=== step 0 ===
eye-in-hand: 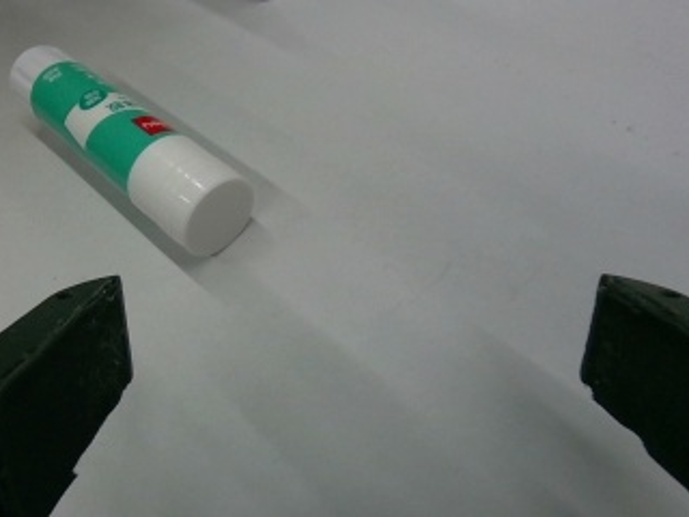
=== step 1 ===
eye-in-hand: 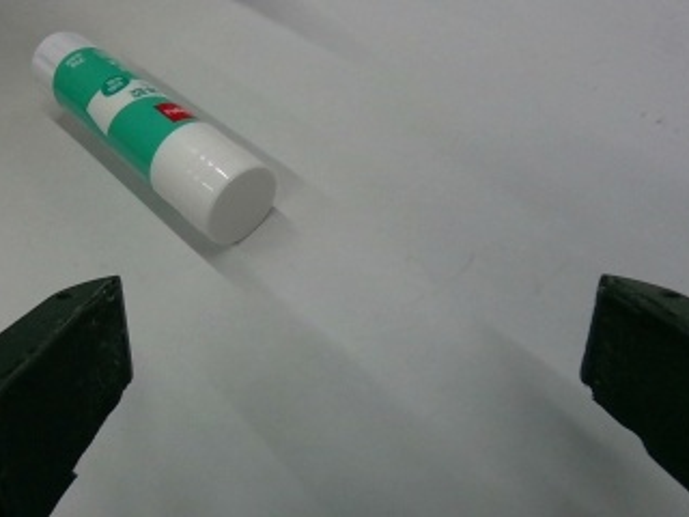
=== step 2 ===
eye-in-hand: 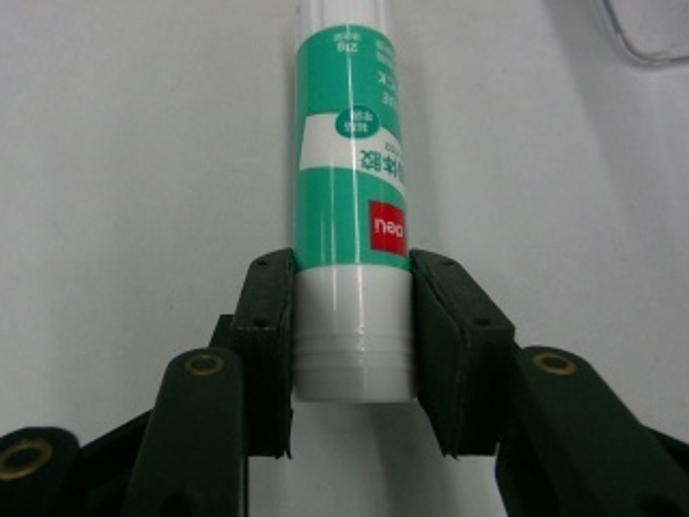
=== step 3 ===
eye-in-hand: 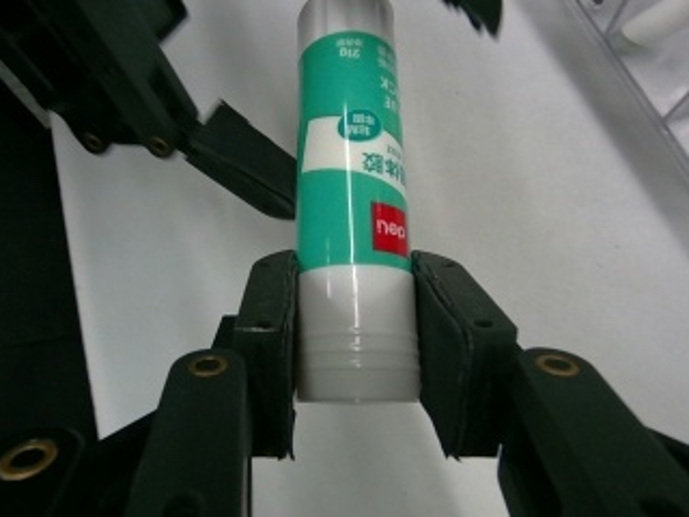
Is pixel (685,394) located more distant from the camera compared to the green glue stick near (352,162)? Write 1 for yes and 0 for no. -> 1
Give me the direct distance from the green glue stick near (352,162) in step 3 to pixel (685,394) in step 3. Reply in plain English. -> I get 14.2cm.
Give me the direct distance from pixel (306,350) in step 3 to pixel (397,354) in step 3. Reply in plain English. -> Around 1.5cm.
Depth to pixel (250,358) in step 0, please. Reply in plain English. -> 12.3cm from the camera.
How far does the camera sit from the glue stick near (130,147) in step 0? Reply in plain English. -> Estimated at 12.7cm.
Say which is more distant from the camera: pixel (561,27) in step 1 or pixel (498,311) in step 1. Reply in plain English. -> Pixel (561,27) in step 1 is further.
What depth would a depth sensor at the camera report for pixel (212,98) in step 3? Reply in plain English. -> Approximately 21.2cm.
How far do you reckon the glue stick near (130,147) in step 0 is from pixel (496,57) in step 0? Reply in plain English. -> I'd say 13.5cm.
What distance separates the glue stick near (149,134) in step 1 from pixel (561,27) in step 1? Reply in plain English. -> Around 15.5cm.
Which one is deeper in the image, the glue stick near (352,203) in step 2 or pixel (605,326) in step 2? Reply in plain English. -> Pixel (605,326) in step 2 lies farther out.
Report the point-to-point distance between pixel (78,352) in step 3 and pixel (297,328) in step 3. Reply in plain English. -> 15.8cm
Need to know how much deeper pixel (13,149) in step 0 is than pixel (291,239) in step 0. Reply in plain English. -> Something like 2.1cm.
